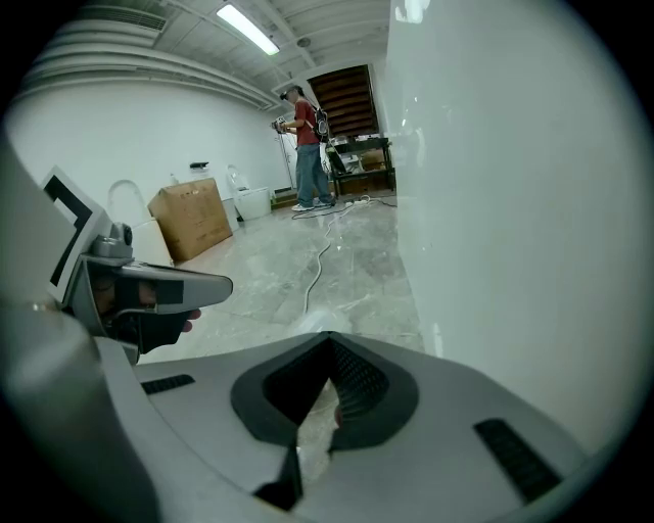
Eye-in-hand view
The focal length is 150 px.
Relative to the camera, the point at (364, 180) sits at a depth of 2.6 metres.
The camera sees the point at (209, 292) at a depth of 0.1 metres.
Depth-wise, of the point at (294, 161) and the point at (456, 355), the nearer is the point at (456, 355).
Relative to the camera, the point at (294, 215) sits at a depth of 1.7 metres.
